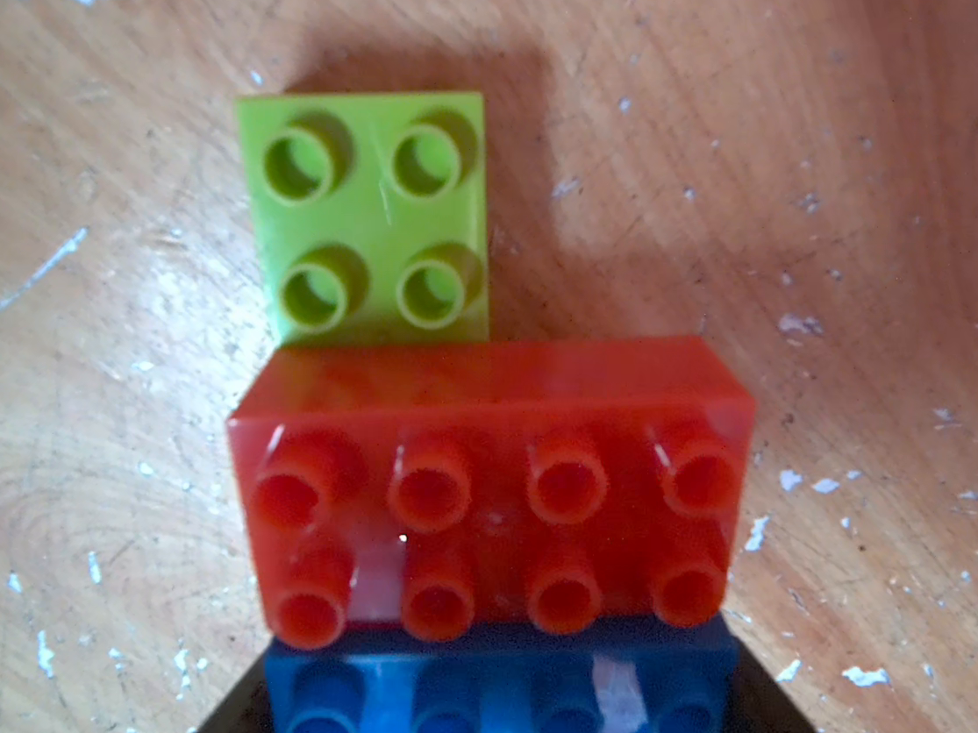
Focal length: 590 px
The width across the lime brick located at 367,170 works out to 0.031 metres.
